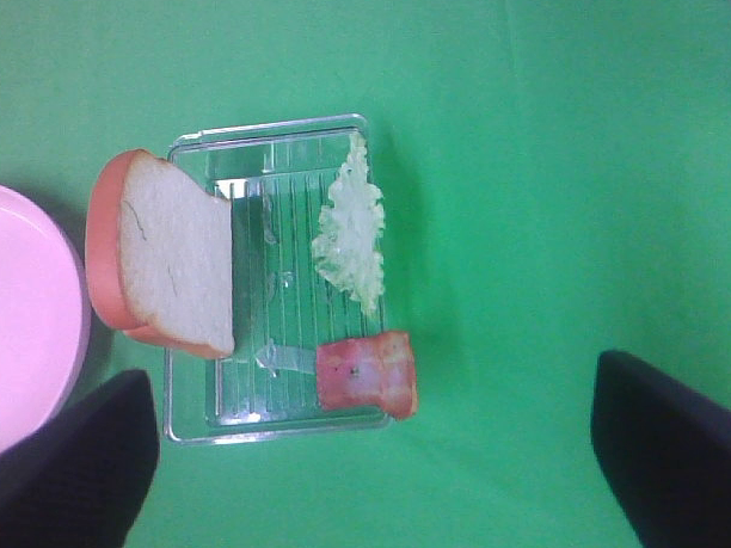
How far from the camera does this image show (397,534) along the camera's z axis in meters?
0.377

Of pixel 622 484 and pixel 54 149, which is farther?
pixel 54 149

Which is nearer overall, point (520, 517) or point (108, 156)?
point (520, 517)

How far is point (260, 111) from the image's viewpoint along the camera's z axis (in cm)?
44.8

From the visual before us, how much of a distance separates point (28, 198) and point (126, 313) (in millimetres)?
186

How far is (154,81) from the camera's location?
1.516 ft

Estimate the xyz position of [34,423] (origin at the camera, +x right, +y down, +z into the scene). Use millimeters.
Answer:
(-213, 96, 393)

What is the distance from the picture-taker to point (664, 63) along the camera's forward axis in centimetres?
42.7

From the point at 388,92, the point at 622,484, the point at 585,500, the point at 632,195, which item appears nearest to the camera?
the point at 622,484

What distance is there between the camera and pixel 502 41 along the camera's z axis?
1.453ft

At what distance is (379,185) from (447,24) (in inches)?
5.47

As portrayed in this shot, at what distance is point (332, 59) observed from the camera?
452 millimetres

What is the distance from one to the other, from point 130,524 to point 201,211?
28.5 cm

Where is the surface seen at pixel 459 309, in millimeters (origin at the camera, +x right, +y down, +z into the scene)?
(63, 24, 402)

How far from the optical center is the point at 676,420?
0.092 meters

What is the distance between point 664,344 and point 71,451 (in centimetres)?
37.6

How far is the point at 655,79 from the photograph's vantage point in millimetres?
425

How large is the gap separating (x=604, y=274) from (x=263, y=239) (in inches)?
9.23

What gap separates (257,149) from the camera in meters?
0.412

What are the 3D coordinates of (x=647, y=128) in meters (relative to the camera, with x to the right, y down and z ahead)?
(0.197, -0.102, 0.417)

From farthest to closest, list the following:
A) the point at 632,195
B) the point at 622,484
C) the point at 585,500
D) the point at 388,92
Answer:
the point at 388,92
the point at 632,195
the point at 585,500
the point at 622,484

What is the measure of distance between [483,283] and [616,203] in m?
0.107

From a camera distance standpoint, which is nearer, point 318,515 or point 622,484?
point 622,484
